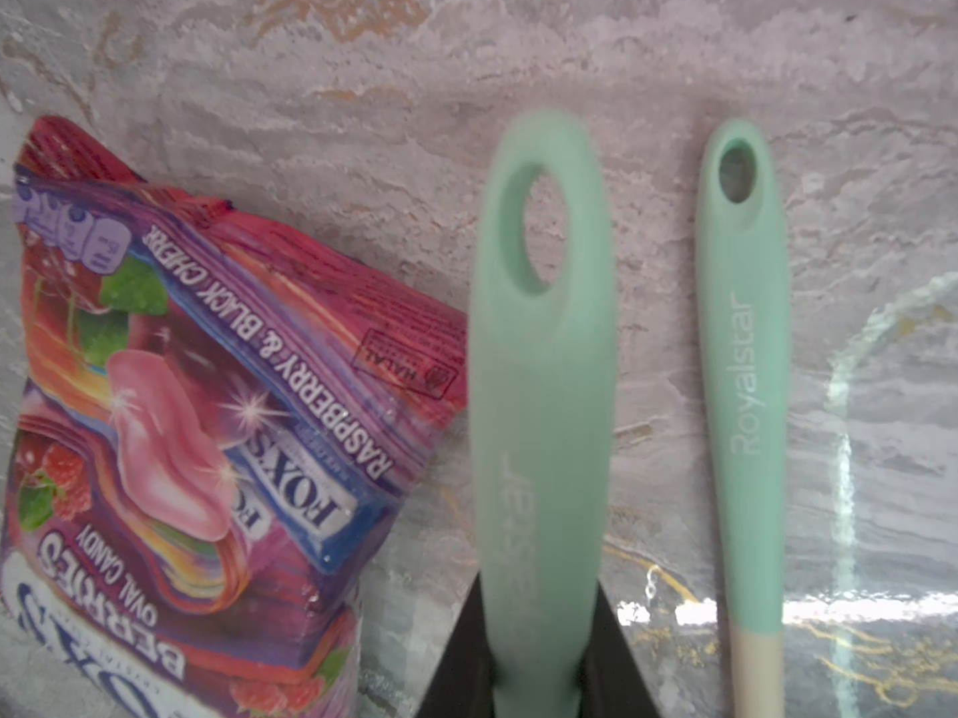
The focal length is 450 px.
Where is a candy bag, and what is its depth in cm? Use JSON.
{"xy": [244, 389], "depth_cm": 9.3}
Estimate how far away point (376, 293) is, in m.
0.103
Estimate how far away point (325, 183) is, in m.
0.124
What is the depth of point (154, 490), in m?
0.104
